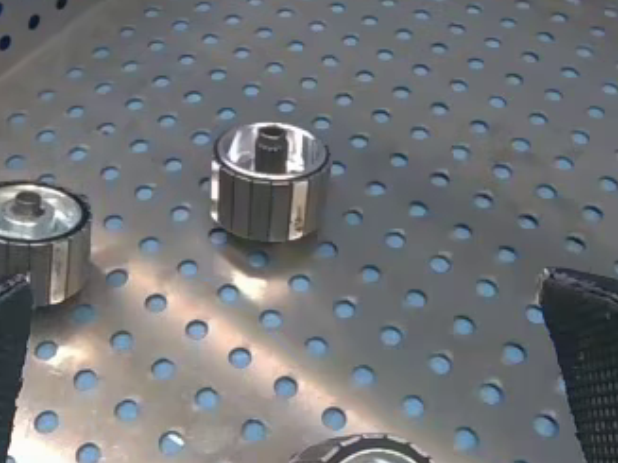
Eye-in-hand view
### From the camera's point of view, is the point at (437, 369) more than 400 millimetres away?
nope

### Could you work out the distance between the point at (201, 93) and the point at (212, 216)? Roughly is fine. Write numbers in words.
seventy millimetres

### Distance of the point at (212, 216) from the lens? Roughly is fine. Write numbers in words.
two hundred fifty-two millimetres

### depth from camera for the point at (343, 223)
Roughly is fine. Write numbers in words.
two hundred sixty-two millimetres

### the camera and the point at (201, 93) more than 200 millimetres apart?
yep

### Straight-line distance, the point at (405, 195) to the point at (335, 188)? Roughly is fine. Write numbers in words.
twenty-five millimetres

